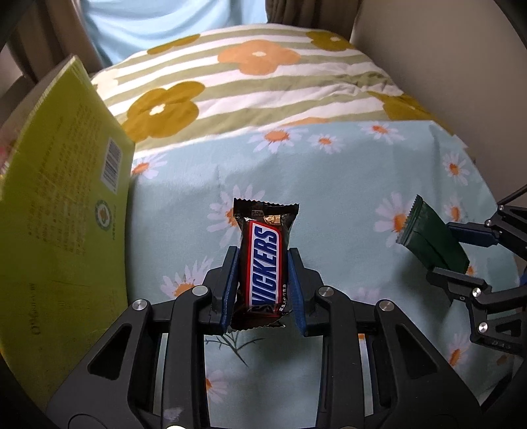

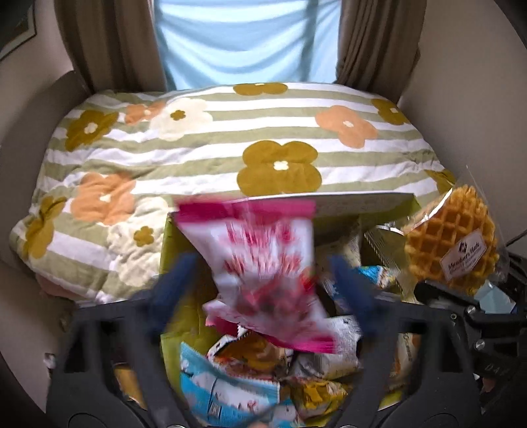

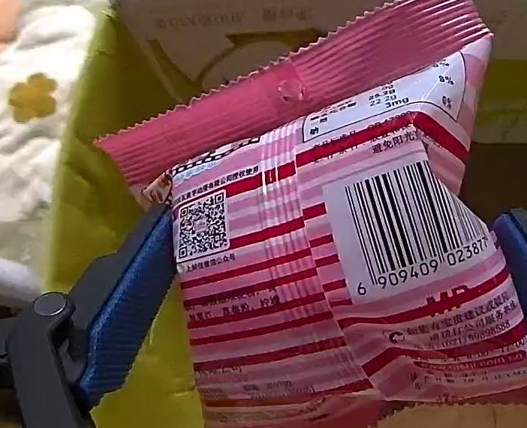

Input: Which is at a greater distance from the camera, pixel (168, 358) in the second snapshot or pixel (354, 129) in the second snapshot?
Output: pixel (354, 129) in the second snapshot
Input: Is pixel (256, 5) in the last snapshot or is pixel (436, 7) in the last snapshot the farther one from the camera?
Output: pixel (256, 5) in the last snapshot
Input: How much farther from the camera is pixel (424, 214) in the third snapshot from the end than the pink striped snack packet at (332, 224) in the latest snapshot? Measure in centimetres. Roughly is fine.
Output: 3
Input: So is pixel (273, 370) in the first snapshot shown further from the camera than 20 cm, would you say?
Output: No
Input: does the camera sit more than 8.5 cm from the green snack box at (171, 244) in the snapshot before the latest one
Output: Yes
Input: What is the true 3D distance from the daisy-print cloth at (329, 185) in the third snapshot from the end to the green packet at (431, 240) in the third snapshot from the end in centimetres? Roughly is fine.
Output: 10
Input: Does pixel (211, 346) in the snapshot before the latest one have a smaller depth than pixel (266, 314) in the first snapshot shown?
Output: No
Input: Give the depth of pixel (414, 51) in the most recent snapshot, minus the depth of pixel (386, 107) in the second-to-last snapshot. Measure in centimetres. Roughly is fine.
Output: -81
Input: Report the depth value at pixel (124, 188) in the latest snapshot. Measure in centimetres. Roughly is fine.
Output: 18
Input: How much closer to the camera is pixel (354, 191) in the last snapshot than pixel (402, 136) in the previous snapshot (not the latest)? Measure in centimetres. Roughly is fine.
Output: 69
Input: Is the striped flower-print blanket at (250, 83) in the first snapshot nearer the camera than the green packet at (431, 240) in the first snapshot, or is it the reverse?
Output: green packet
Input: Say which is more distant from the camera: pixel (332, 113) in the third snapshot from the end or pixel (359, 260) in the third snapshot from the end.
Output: pixel (332, 113) in the third snapshot from the end
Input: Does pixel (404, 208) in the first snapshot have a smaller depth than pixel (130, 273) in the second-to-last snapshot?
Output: Yes
